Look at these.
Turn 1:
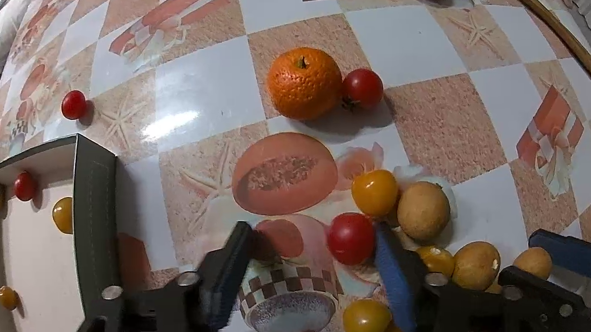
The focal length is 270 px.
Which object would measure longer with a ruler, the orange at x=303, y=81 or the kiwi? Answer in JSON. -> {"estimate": "orange"}
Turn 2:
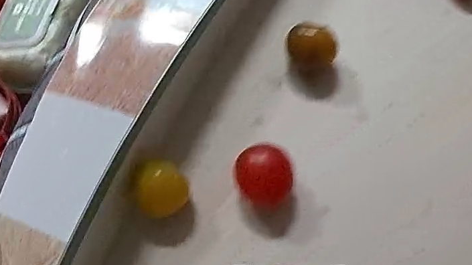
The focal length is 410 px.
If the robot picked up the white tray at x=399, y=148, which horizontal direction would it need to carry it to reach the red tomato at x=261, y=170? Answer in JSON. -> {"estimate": "left"}
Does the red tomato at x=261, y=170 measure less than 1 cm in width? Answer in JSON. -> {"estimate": false}
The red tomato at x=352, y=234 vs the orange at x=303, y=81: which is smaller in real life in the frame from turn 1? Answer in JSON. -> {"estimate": "red tomato"}
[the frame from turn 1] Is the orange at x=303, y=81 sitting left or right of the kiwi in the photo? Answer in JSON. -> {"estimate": "left"}
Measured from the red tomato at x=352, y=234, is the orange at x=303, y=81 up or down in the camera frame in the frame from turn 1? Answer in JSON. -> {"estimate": "up"}
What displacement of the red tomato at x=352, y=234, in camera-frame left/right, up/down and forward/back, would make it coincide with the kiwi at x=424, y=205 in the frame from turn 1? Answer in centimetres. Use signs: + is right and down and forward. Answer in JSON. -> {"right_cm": 3.1, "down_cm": -1.1, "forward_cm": -0.1}
